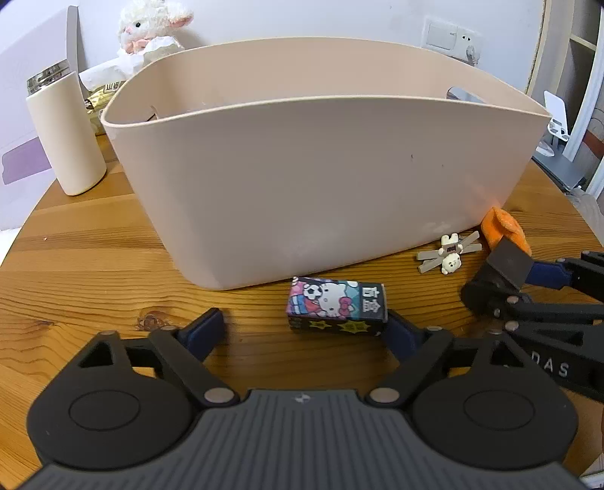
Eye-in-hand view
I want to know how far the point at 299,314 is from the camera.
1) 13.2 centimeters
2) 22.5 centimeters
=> 1
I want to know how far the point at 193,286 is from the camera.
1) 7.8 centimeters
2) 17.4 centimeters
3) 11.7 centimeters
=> 2
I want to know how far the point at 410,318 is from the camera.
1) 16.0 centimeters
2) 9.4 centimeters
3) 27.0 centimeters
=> 1
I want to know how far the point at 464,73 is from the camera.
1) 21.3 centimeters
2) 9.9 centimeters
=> 1
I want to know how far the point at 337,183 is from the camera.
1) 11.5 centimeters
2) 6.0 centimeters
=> 1
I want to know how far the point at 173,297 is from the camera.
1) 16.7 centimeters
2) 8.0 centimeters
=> 1
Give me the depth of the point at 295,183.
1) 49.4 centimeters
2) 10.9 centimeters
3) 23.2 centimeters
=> 2
